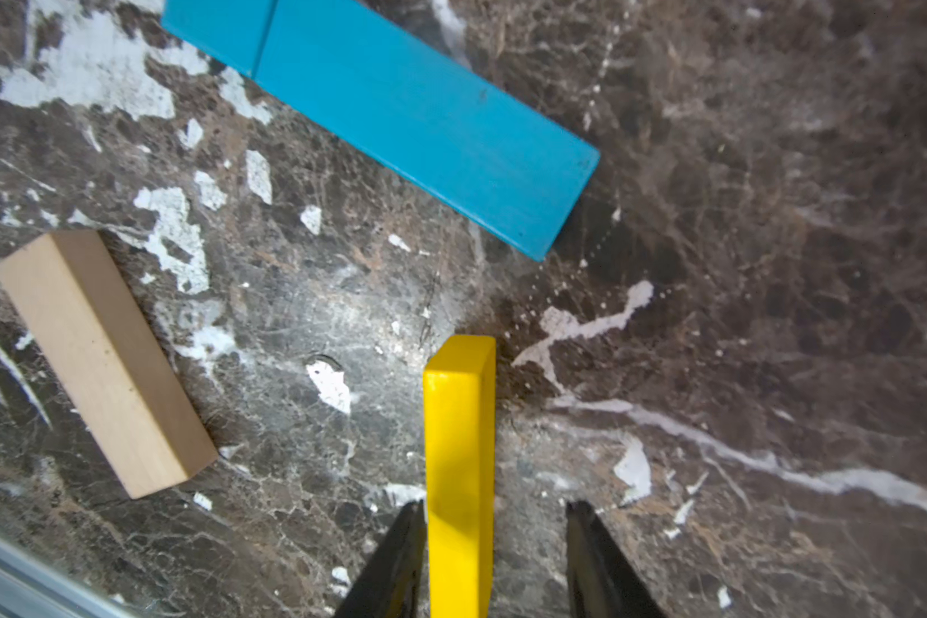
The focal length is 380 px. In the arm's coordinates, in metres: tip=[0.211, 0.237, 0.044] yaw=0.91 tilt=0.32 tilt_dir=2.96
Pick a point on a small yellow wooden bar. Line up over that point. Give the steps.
Small yellow wooden bar: at (459, 438)
Spot straight below the gripper: (511, 448)
Error right in the image ~ -0.010 m
Error up in the image ~ 0.019 m
Image right, in the arm's axes = (cos(yaw), sin(yaw)) = (cos(0.91), sin(0.91)) = (0.614, 0.790)
Image up, in the arm's axes = (-sin(yaw), cos(yaw)) = (-0.790, 0.614)
Move = error right * image right + error up * image up = -0.010 * (0.614, 0.790) + 0.019 * (-0.790, 0.614) = (-0.021, 0.004) m
New position = tip + move = (0.211, 0.237) + (-0.021, 0.004) = (0.190, 0.241) m
Distance to move = sqrt((-0.021)**2 + 0.004**2) = 0.021 m
Lined up before moving (within 0.02 m)? 0.021 >= 0.02, so no
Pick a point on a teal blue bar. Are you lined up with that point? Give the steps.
Teal blue bar: at (424, 125)
Spot straight below the gripper: (511, 448)
Error right in the image ~ -0.020 m
Error up in the image ~ 0.093 m
Image right, in the arm's axes = (cos(yaw), sin(yaw)) = (cos(0.91), sin(0.91)) = (0.614, 0.790)
Image up, in the arm's axes = (-sin(yaw), cos(yaw)) = (-0.790, 0.614)
Move = error right * image right + error up * image up = -0.020 * (0.614, 0.790) + 0.093 * (-0.790, 0.614) = (-0.086, 0.041) m
New position = tip + move = (0.211, 0.237) + (-0.086, 0.041) = (0.125, 0.278) m
Distance to move = sqrt((-0.086)**2 + 0.041**2) = 0.095 m
Lined up (within 0.02 m)? 0.095 >= 0.02, so no
